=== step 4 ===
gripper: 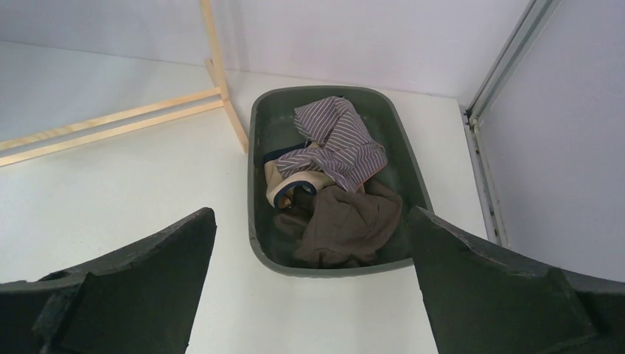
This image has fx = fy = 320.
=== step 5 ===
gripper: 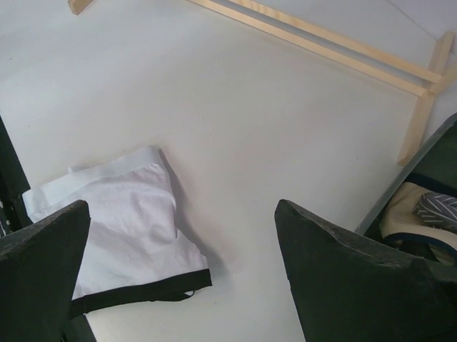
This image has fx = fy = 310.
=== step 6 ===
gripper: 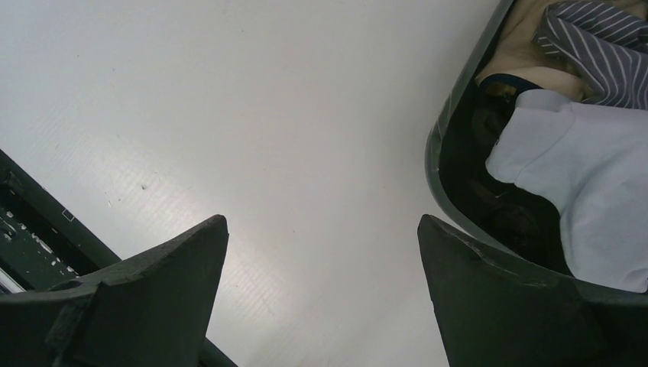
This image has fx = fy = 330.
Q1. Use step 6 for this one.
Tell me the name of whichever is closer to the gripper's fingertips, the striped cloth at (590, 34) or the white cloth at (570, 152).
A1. the white cloth

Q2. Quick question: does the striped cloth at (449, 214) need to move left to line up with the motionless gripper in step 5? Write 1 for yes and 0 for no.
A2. 1

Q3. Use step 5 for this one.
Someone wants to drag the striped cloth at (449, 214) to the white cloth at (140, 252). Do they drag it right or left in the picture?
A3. left

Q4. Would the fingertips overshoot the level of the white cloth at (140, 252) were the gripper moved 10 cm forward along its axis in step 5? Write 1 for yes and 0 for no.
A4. 1

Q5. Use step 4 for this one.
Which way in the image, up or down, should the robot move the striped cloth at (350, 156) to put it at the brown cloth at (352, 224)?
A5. down

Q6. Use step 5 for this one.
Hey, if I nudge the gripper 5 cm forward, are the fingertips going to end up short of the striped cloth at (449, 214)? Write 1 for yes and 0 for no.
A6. 1

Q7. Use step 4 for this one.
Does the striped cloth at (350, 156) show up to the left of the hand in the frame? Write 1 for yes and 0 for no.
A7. 0

